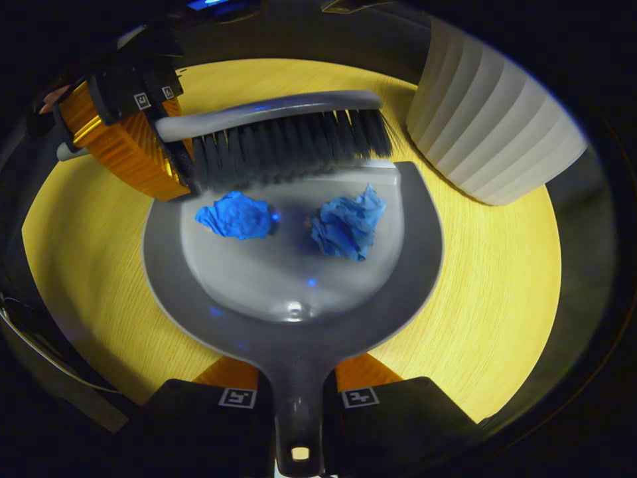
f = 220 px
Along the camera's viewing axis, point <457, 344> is 12.9cm out.
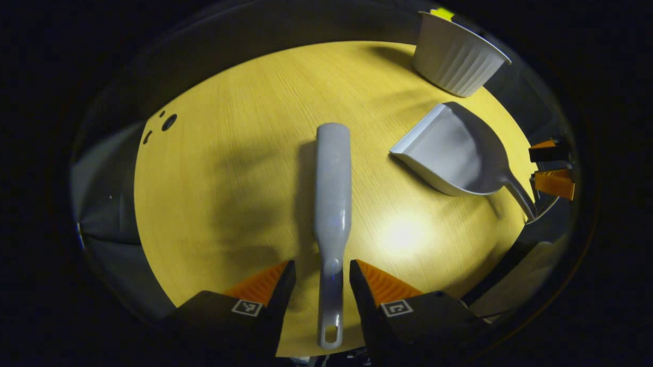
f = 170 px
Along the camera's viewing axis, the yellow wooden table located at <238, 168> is 18.9cm out.
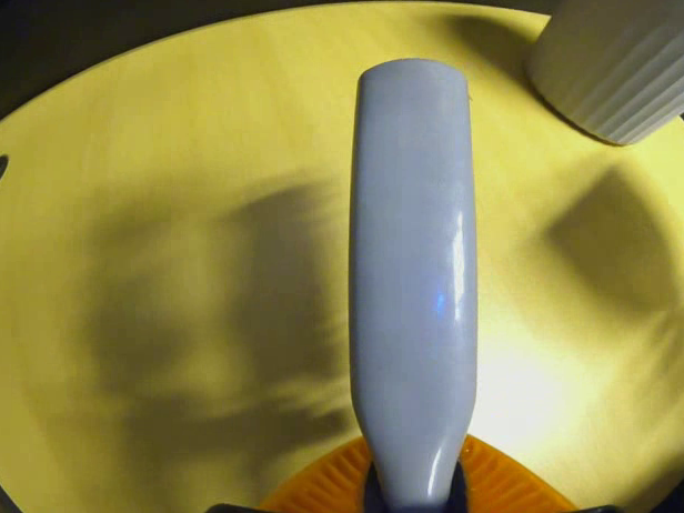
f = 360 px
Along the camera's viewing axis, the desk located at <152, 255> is 20.0cm out.
